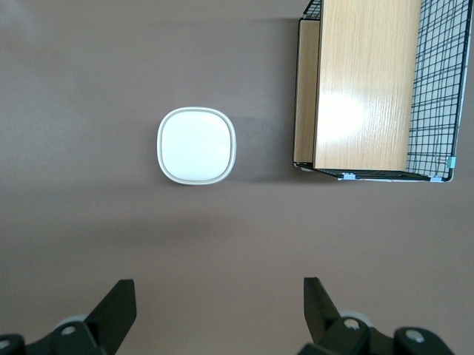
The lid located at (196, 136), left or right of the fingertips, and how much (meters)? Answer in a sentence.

For the fingers to line up with the lid located at (196, 136), the hand should shift 0.064 m left.

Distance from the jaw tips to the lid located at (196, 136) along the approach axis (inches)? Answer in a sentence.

Looking down the gripper's axis, the fingertips are behind the lid located at (196, 136) by 13.1 in.

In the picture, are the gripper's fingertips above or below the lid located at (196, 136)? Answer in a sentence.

The gripper's fingertips appear below the lid located at (196, 136) in the picture.

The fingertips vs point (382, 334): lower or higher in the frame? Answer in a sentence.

In the frame, the fingertips appear higher than point (382, 334).

